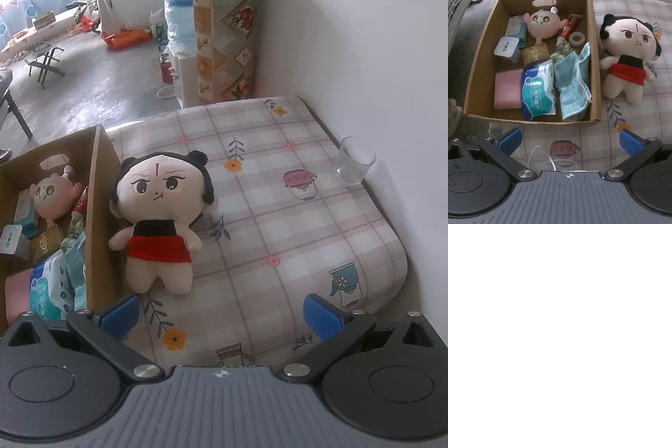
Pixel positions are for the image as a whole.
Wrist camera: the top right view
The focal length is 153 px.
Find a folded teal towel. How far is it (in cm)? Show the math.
Position in the image: (573, 82)
Edges: (572, 52), (574, 121)
Apparent size = sqrt((574 - 572)^2 + (121 - 52)^2) = 69 px
Real size: about 16.2 cm
Distance from the camera = focal length * real size / apparent size = 153 * 16.2 / 69 = 35.9 cm
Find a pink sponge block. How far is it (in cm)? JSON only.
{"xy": [506, 90], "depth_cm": 35.5}
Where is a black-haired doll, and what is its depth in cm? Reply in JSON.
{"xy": [628, 60], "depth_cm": 31.1}
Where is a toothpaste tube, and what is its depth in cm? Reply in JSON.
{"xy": [571, 26], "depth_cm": 41.5}
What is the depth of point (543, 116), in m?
0.349
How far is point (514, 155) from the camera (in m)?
0.345
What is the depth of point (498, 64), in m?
0.391
